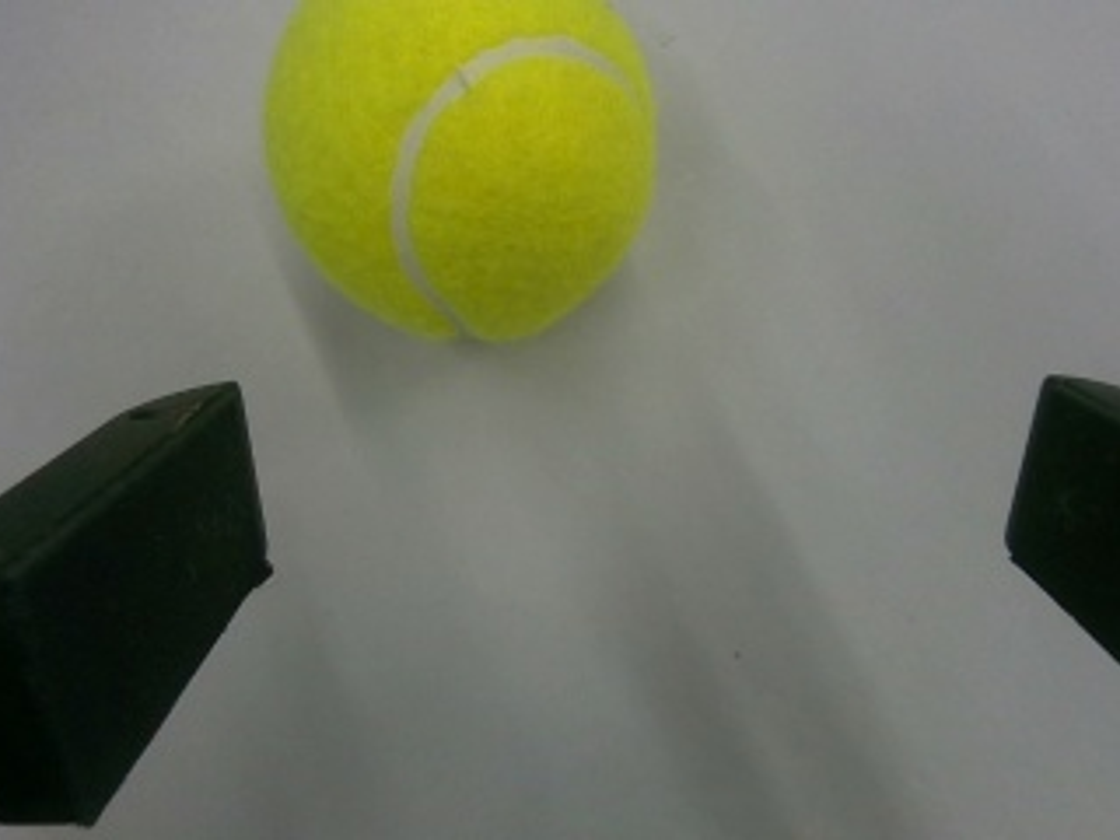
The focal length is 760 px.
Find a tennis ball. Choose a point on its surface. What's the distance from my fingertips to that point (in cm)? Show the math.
Where the fingertips would meet: at (639, 463), depth ≈ 11.2 cm
Tennis ball: at (460, 110), depth ≈ 10.3 cm
Forward = object depth − fingertip depth = 10.3 − 11.2 = -0.9 cm
Right of the fingertips ≈ -2.5 cm
Down from the fingertips ≈ -4.9 cm
Straight-line distance = √(forward² + right² + down²) = √((-0.9)² + (-2.5)² + (-4.9)²) = 5.6 cm
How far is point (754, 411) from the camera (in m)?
0.158
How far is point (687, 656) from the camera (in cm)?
14.7
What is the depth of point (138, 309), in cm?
16.3
